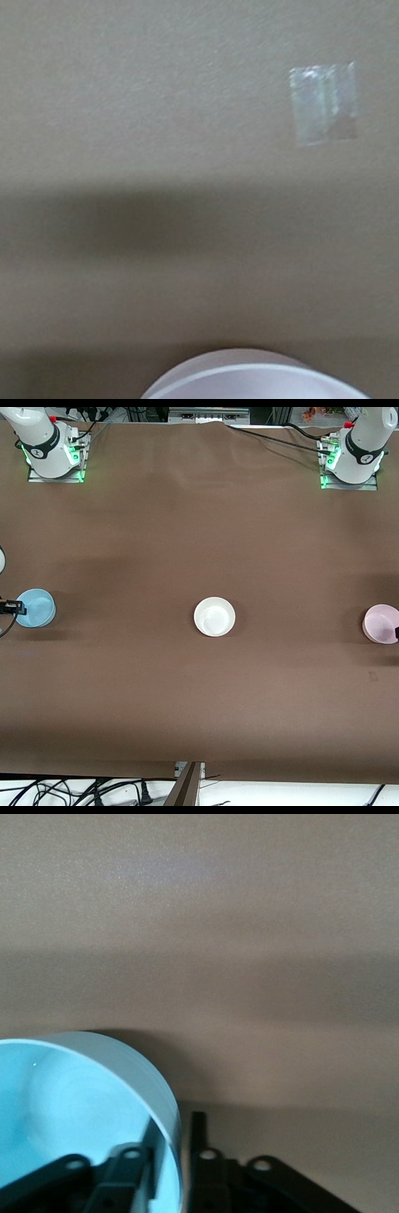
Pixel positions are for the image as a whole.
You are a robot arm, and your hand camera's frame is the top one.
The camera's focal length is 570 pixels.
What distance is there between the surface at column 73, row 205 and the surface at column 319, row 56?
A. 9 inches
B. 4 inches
B. 4 inches
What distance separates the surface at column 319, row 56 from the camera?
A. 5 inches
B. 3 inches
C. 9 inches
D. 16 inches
C. 9 inches
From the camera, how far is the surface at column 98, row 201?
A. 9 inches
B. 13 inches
A. 9 inches
